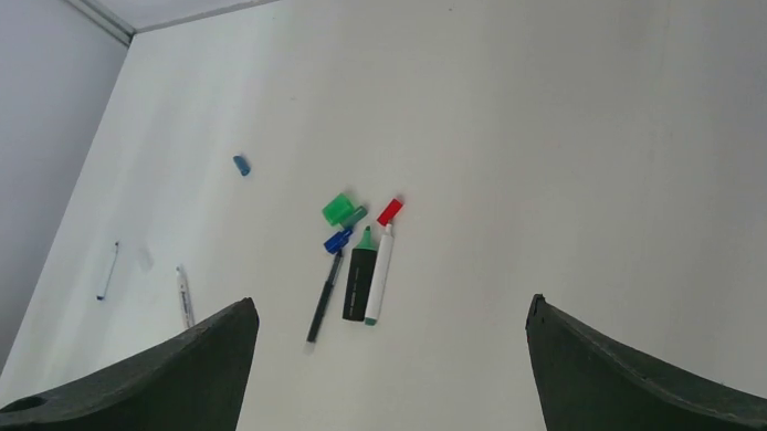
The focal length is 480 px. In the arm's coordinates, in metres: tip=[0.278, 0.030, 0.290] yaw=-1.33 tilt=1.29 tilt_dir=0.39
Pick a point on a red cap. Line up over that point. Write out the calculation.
Red cap: pixel (393, 206)
Where the gripper would land: (548, 385)
Gap right in the picture ≈ -0.133 m
Gap up in the picture ≈ 0.186 m
Picture right, in the arm's axes = (cos(yaw), sin(yaw)) = (cos(-1.33), sin(-1.33)) = (0.238, -0.971)
Picture up, in the arm's axes = (-sin(yaw), cos(yaw)) = (0.971, 0.238)
Move = gap right · picture right + gap up · picture up = -0.133 · (0.238, -0.971) + 0.186 · (0.971, 0.238) = (0.149, 0.173) m
New position = tip + move = (0.278, 0.030) + (0.149, 0.173) = (0.427, 0.203) m
Distance to move = √(0.149² + 0.173²) = 0.228 m
Lined up before moving (within 0.02 m)? 0.228 ≥ 0.02, so no
